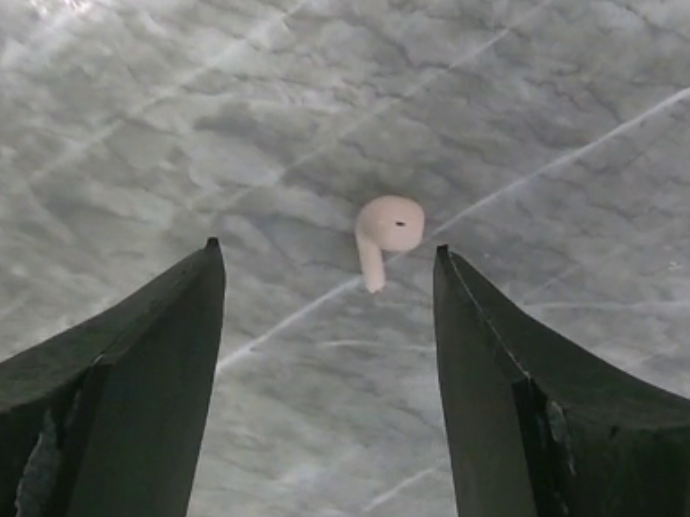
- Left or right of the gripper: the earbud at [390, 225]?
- Right
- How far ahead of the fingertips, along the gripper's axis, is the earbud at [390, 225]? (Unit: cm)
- 3.7 centimeters
